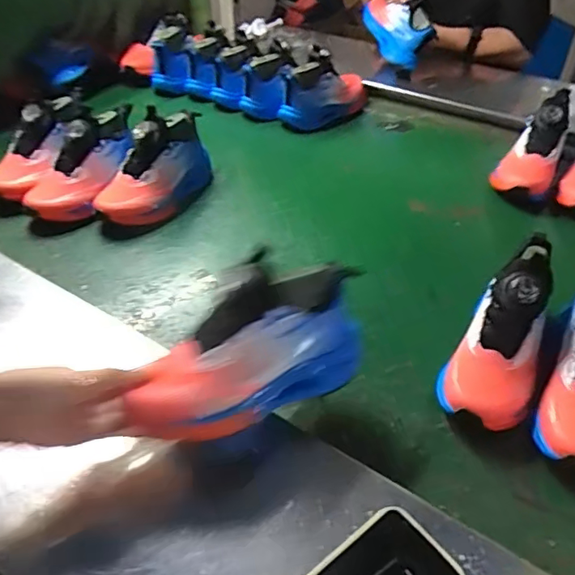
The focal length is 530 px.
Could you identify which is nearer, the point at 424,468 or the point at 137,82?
the point at 424,468

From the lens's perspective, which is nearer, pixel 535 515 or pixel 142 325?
pixel 535 515

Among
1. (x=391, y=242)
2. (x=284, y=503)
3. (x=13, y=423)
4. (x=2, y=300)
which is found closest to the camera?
(x=13, y=423)

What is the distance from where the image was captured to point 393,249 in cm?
72.9

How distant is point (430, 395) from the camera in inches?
22.94

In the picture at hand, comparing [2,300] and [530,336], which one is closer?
[530,336]

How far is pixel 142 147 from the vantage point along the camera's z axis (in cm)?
77.7

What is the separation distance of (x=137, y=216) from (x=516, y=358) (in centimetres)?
53.8

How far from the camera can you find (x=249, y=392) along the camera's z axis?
43.9 cm

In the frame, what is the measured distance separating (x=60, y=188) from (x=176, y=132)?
18.9 cm

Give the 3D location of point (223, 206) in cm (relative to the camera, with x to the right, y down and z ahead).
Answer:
(-10.0, -12.6, 83.7)

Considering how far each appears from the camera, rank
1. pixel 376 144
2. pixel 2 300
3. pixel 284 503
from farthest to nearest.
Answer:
1. pixel 376 144
2. pixel 2 300
3. pixel 284 503

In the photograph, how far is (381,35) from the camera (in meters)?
1.109

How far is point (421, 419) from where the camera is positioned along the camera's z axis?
1.799ft

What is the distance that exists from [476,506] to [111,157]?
68.6cm

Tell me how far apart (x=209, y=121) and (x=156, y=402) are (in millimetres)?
760

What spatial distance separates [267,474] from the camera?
0.479 metres

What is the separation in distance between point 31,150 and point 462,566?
78.6cm

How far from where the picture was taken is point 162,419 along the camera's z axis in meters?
0.422

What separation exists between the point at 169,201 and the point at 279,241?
0.593 feet

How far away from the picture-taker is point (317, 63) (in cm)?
99.4

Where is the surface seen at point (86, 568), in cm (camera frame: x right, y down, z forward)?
(-15.5, 21.7, 41.1)

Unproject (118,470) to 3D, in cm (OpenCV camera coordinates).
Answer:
(-14.9, 16.1, 47.0)
